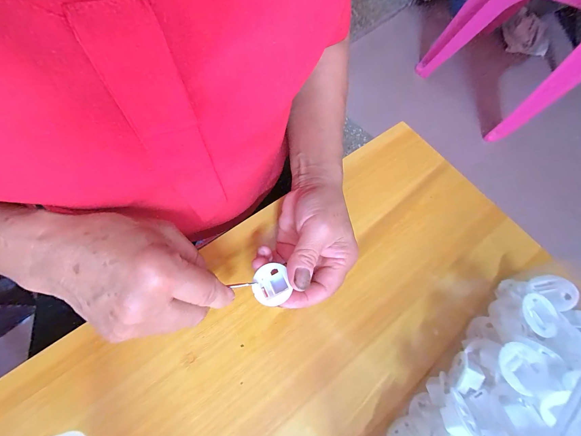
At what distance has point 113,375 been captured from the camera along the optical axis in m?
0.22

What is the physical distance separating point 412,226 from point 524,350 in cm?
13.8

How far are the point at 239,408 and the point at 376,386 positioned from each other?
0.397 feet

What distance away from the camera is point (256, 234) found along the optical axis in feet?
0.91

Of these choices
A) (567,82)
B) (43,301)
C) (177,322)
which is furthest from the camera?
(567,82)

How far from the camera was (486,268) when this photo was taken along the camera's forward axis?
0.27 metres

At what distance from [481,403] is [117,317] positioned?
0.26m

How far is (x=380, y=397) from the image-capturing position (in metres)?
0.22

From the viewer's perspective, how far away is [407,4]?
1279 mm

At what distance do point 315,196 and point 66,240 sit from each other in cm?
17.3

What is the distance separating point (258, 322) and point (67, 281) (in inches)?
5.85

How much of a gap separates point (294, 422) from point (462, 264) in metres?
0.23

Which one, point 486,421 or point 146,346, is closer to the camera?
point 486,421

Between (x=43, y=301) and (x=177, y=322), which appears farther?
(x=43, y=301)

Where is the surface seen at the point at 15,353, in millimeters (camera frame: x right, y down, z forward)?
(-712, 351, 653)

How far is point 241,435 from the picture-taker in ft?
0.68

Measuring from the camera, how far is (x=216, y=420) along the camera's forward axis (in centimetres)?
21.0

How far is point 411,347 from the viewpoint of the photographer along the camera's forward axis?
9.55 inches

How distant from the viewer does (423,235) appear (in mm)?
283

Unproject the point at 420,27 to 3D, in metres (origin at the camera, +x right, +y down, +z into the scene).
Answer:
(0.662, -0.971, 1.283)

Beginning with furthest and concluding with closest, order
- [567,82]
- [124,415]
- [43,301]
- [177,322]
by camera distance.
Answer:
[567,82]
[43,301]
[124,415]
[177,322]

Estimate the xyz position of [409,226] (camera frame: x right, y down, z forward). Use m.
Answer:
(0.135, 0.009, 0.286)
